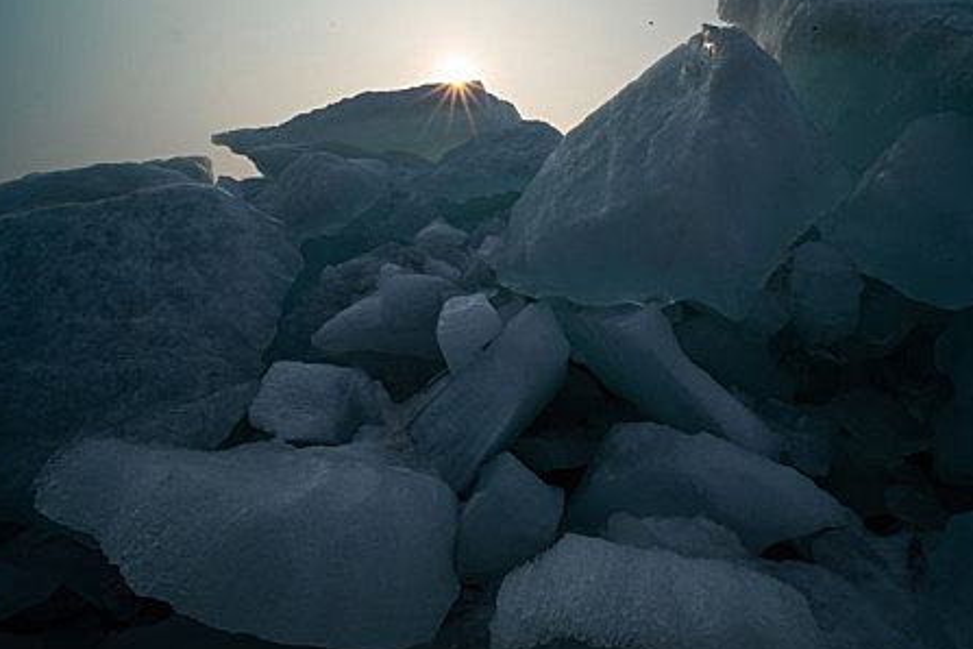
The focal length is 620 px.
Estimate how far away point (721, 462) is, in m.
1.217
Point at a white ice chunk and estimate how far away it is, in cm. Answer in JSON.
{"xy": [268, 536], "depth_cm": 97.6}
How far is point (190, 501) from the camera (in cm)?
100.8
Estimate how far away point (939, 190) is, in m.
1.413
